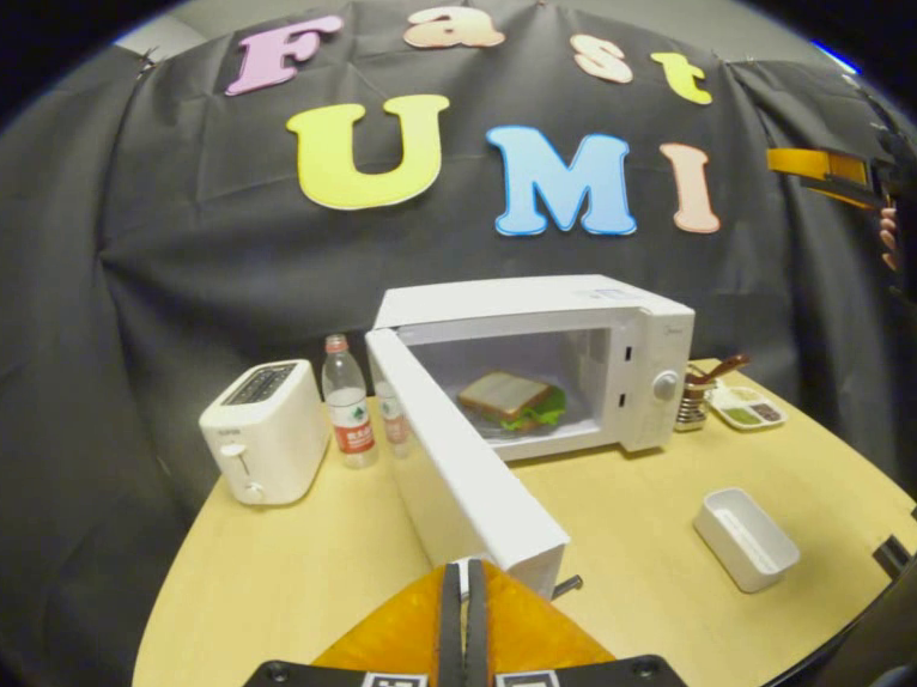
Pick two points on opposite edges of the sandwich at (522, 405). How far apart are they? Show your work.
True size ≈ 16.9 cm
Opposite edges: (463, 389), (560, 416)
Size in pixels = √((560 − 463)² + (416 − 389)²) = 101 px
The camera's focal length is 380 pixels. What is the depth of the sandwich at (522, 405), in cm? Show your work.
Depth = focal length × true size / size in pixels = 380 × 16.9 / 101 = 63.6 cm
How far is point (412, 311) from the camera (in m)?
0.51
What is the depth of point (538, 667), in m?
0.07
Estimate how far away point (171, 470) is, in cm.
80.6
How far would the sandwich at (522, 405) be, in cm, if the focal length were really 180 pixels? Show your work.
Depth = focal length × true size / size in pixels = 180 × 16.9 / 101 = 30.1 cm
